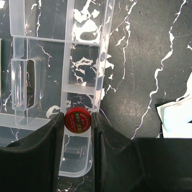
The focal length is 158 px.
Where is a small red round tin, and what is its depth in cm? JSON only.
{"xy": [77, 119], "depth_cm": 14.0}
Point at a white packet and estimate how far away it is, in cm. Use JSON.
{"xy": [188, 114], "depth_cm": 16.5}
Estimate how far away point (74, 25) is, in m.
0.15
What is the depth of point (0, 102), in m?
0.18
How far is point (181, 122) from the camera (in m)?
0.17
